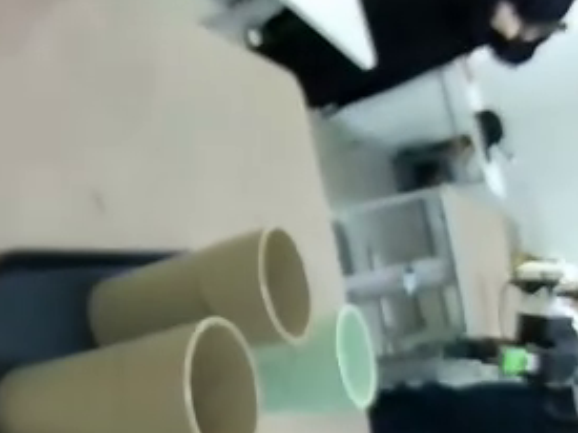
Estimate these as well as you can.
Of the two, the tan cup at (122, 398) and the tray at (26, 303), which is closest to the camera?
A. the tray B. the tan cup
Answer:
B. the tan cup
Of the two, pixel (99, 242) and pixel (408, 152), which is closest to the camera?
A. pixel (408, 152) B. pixel (99, 242)
Answer:
B. pixel (99, 242)
Of the two, pixel (225, 150) and pixel (141, 263), which is closest to the camera?
A. pixel (141, 263) B. pixel (225, 150)
Answer:
A. pixel (141, 263)
Of the two, pixel (295, 162) and pixel (261, 333), which is closest to the camera?
A. pixel (295, 162) B. pixel (261, 333)
Answer:
B. pixel (261, 333)
the depth at pixel (341, 143)?
A. 446 centimeters B. 966 centimeters
Answer:
A. 446 centimeters
how far pixel (141, 263) from the tray at (26, 303)
A. 24 centimeters B. 10 centimeters C. 36 centimeters D. 15 centimeters
Answer:
D. 15 centimeters
